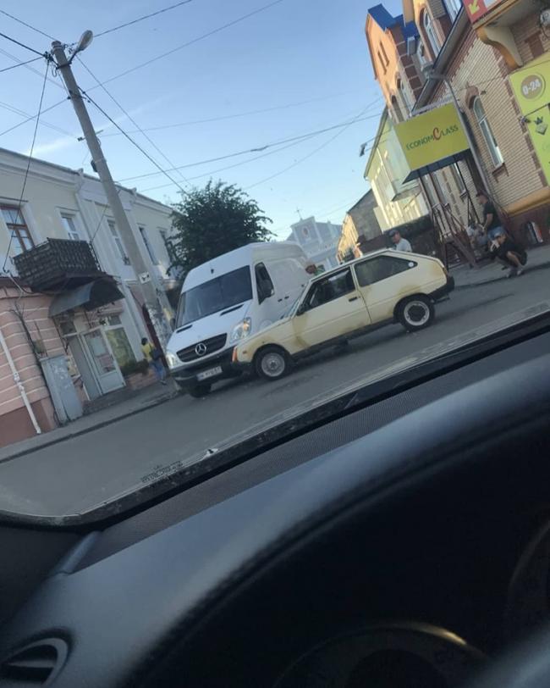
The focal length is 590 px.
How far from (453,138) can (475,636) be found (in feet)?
59.8

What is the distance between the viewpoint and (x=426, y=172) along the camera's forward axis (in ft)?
67.7

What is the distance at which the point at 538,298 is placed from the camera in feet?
15.1

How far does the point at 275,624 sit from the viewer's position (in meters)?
1.46

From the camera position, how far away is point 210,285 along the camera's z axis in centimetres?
1154

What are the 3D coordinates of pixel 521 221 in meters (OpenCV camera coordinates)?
(6.75, -3.35, 16.06)

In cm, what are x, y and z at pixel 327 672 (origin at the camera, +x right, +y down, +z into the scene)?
(13, 83, 148)

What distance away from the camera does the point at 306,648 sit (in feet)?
4.87

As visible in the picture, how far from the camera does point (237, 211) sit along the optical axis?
21.2 meters

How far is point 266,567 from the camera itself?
1.49m

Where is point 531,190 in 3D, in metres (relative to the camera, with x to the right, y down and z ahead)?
(6.84, -4.09, 15.64)

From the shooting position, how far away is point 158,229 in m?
23.8

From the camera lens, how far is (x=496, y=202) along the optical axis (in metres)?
18.1

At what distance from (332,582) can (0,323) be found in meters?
12.2

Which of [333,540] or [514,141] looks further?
[514,141]

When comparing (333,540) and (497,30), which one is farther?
(497,30)

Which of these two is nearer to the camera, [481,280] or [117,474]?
[117,474]

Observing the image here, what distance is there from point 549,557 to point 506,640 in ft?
0.91

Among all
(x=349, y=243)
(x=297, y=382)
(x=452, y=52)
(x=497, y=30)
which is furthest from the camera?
(x=349, y=243)

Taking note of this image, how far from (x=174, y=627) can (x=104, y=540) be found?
0.62m

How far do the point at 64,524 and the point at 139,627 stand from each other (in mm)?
741

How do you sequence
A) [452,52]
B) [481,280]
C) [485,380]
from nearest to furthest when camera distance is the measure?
1. [485,380]
2. [481,280]
3. [452,52]

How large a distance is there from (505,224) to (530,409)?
1670 cm
